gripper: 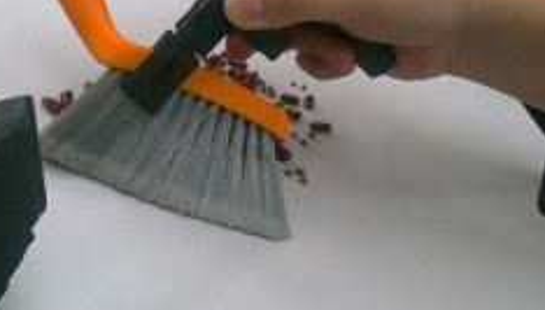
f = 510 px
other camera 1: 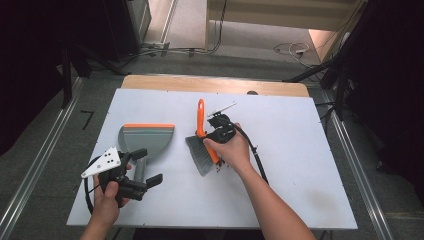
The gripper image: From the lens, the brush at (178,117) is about 27.6 centimeters away.
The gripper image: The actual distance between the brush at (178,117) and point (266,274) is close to 9.5 centimeters.
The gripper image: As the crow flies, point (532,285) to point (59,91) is 30.6 centimeters.
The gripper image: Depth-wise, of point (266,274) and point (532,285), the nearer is point (266,274).
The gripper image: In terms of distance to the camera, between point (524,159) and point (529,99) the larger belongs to point (524,159).
